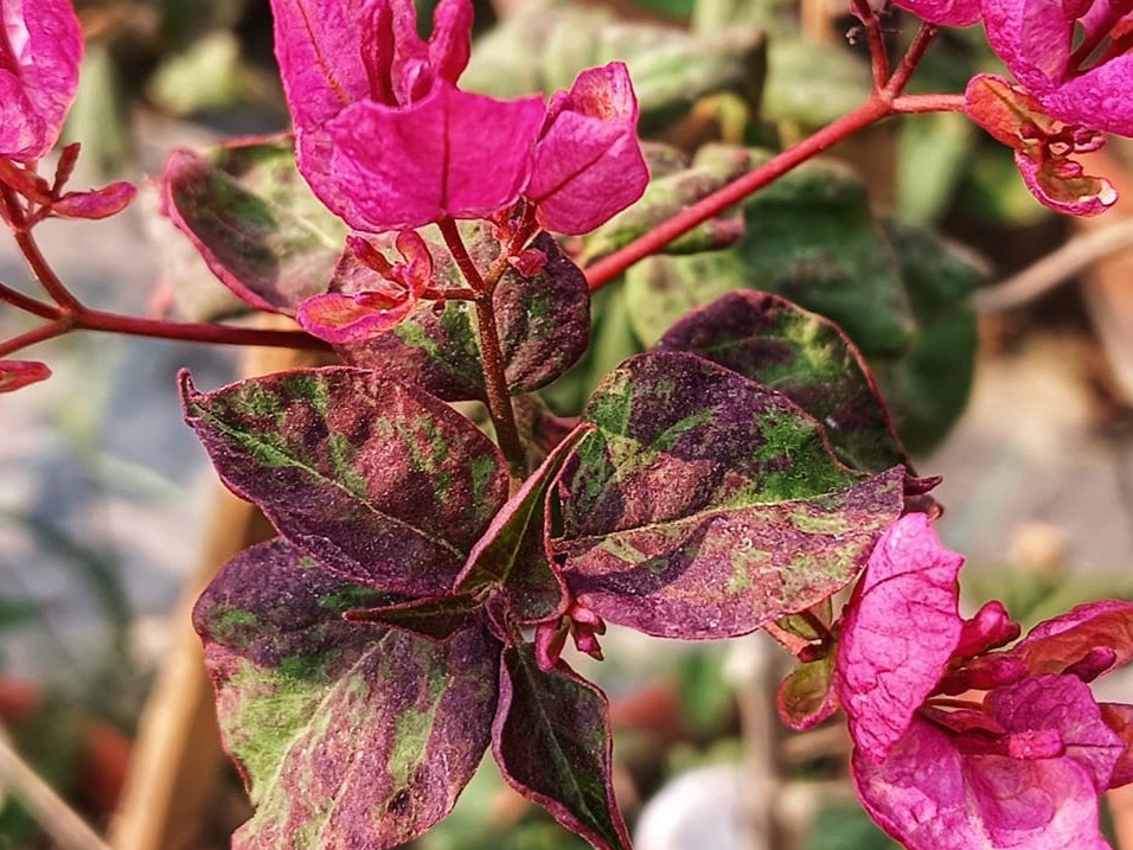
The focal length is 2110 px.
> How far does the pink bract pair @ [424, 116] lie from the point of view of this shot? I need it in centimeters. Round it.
19 cm or so.
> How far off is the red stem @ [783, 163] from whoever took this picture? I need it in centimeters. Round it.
It's about 24 cm away.
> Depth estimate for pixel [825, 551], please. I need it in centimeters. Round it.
21 cm, roughly.
